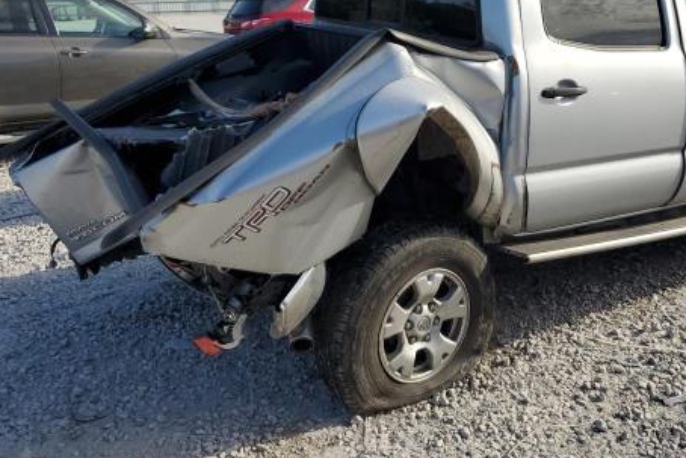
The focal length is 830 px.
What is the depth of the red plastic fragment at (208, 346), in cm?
312.7
